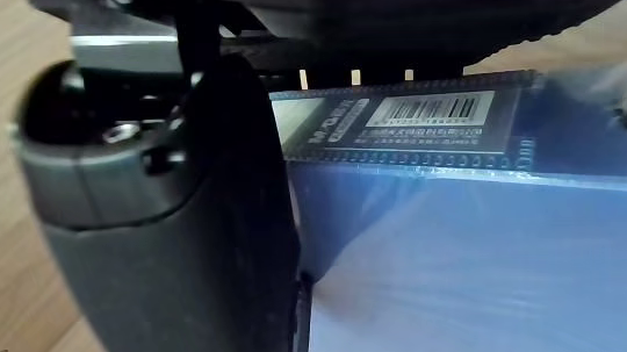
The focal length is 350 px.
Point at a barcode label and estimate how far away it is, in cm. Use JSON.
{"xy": [458, 108], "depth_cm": 7.9}
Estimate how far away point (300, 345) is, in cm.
9.1
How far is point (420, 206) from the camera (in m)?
0.07
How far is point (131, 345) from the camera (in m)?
0.06
